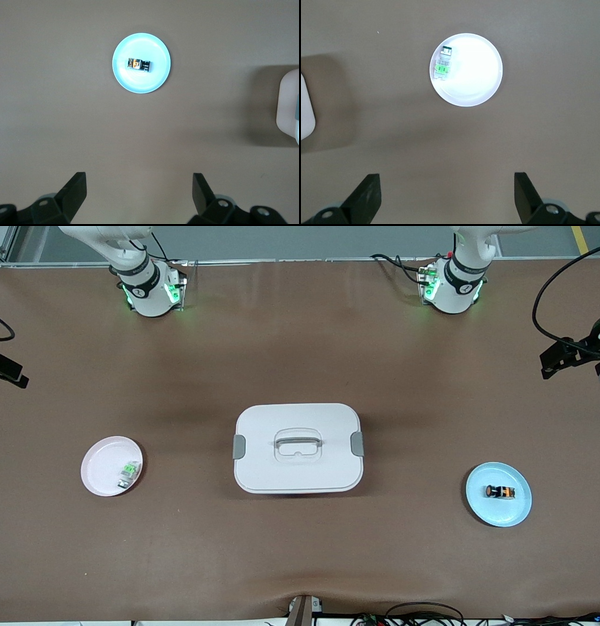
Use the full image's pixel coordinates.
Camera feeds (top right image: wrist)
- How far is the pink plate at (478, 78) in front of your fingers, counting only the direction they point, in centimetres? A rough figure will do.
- ~43 cm
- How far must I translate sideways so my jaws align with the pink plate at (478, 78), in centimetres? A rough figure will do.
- right by 6 cm
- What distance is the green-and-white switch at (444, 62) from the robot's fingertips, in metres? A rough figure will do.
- ~0.42 m
